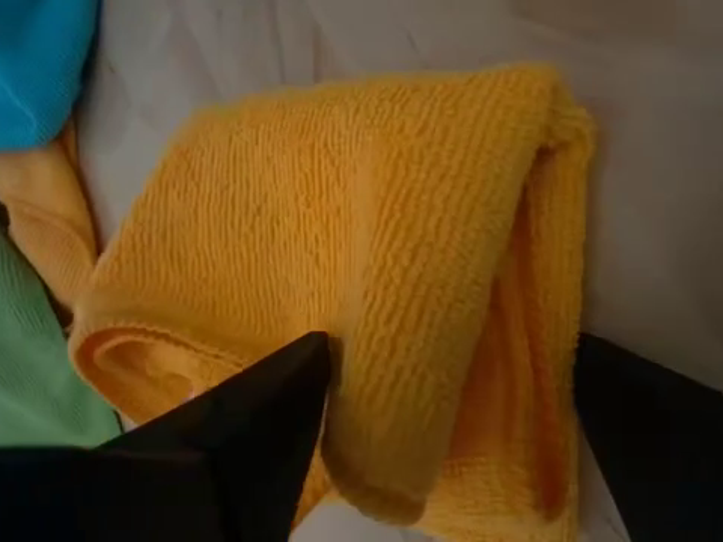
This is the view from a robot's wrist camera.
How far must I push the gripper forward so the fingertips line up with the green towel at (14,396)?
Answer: 10.2 centimetres
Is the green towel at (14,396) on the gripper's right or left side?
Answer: Left
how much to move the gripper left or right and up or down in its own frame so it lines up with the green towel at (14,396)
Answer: Left by 20.5 centimetres and down by 8.0 centimetres
